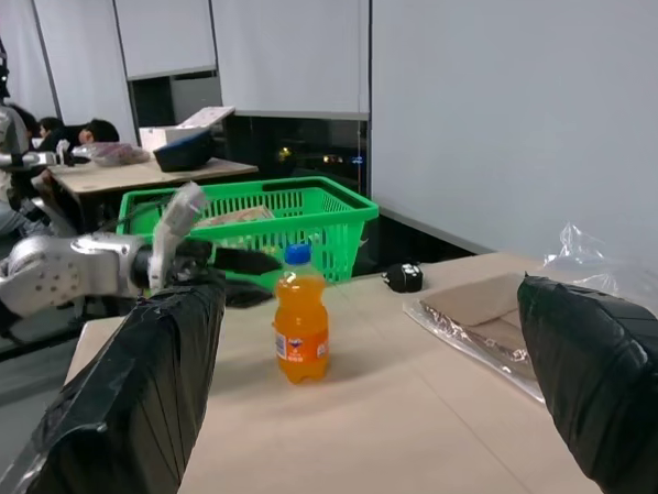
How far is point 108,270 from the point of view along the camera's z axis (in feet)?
1.332

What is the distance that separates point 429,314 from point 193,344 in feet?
1.713

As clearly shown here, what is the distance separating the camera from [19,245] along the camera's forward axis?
1.294 feet

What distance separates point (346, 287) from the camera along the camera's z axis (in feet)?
2.318

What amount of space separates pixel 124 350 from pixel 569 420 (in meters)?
0.079

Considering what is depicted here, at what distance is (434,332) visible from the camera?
0.548 m

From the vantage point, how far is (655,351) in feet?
0.209

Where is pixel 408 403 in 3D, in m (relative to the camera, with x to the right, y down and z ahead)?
(0.081, 0.158, 0.435)

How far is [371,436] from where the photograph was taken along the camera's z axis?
39.6 cm

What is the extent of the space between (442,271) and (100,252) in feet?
1.710

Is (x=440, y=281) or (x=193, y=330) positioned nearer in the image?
(x=193, y=330)

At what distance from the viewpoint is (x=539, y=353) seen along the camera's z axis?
92 millimetres

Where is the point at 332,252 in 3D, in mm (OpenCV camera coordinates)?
(7, 10, 719)

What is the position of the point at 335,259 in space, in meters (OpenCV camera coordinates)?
(0.011, 0.021, 0.723)

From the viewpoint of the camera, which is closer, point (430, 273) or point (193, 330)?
point (193, 330)

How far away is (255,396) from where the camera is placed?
1.480 ft

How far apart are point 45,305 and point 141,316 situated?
0.395m

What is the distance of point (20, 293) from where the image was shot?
38.0cm

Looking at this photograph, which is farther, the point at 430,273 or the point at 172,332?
the point at 430,273

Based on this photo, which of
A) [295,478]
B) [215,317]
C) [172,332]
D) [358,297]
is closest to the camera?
[172,332]

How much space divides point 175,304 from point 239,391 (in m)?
0.414

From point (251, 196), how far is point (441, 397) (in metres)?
0.566

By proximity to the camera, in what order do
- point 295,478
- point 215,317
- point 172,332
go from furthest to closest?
point 295,478 > point 215,317 > point 172,332
